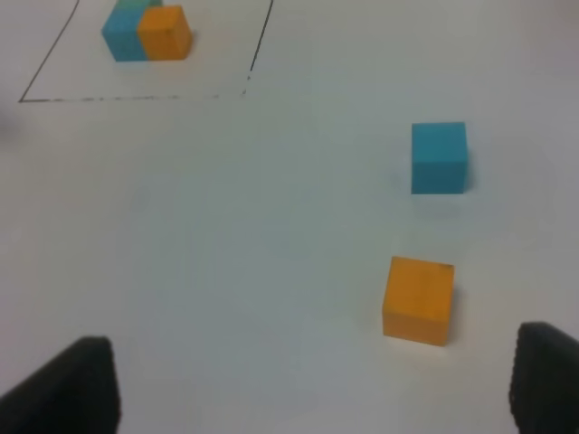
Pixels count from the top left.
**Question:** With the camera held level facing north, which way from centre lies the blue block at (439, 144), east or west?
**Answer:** east

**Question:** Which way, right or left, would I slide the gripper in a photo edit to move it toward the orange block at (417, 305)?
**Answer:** right

